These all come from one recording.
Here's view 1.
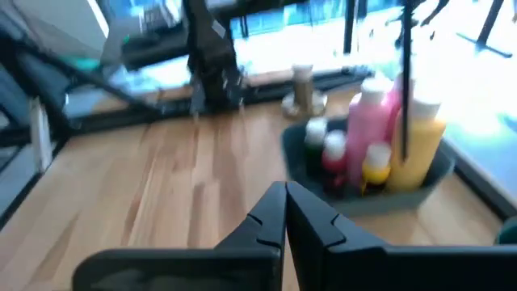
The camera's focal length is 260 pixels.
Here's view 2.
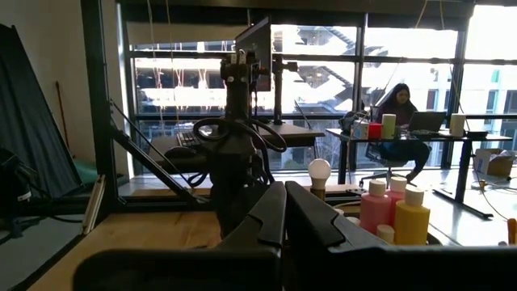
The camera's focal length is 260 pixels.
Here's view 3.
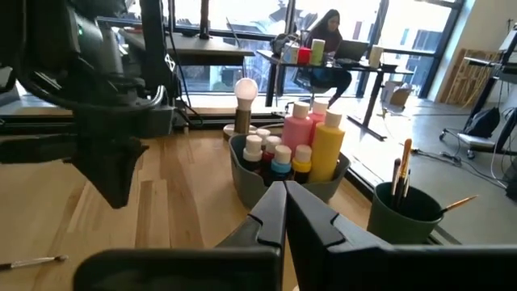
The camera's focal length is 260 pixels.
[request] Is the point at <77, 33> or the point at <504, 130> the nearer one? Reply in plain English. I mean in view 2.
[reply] Should be the point at <77, 33>.
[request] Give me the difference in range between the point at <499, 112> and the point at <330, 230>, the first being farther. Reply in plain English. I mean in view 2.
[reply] The gap is 150 inches.
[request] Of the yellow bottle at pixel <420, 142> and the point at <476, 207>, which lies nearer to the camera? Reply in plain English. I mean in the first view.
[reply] The nearer one is the yellow bottle at pixel <420, 142>.
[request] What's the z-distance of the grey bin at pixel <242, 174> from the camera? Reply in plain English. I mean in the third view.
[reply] That's 16 inches.
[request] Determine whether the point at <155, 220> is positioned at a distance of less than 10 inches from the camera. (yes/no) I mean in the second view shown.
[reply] No
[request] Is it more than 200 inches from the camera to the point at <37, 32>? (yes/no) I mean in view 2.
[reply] No
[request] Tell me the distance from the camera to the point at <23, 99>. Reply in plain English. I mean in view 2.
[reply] 95 inches or so.
